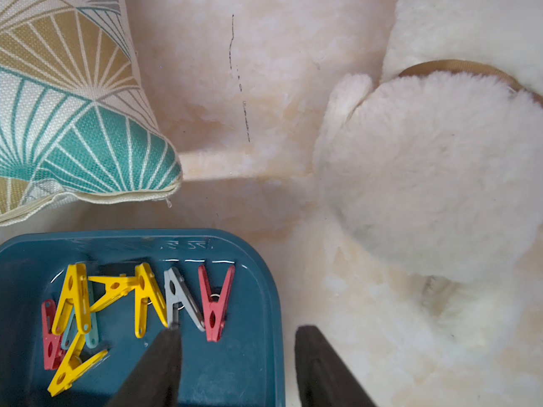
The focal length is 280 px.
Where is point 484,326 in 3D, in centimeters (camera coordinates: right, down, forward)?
(11.9, 6.5, 18.1)

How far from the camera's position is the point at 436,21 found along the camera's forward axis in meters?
0.171

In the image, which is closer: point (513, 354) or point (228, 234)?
point (228, 234)

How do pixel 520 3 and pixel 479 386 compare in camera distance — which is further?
pixel 479 386

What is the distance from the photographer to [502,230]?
0.153 m

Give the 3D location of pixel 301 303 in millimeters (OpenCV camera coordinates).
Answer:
(23, 76, 239)

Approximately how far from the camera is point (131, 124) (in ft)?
0.547

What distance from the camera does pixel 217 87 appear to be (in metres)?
0.290

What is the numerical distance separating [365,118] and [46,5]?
22.1 centimetres

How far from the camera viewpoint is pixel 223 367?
0.230 m

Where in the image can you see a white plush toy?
(438, 168)

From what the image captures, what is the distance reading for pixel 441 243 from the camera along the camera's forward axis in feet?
0.510

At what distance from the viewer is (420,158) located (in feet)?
0.501

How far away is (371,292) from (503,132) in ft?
0.440

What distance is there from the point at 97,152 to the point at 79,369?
0.188 meters

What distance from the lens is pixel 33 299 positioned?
240 mm

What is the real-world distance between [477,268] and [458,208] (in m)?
0.035

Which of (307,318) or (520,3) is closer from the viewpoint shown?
(520,3)
